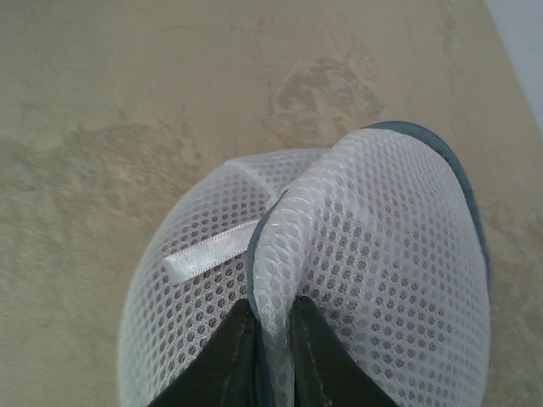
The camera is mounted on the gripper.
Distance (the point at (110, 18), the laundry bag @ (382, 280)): 20.7cm
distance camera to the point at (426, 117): 24.1cm
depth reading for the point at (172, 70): 19.6cm
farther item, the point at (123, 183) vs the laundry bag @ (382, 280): the point at (123, 183)
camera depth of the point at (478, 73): 26.9cm
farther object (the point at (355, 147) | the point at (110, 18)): the point at (110, 18)
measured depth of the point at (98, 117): 17.8cm
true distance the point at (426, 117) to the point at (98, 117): 21.6cm
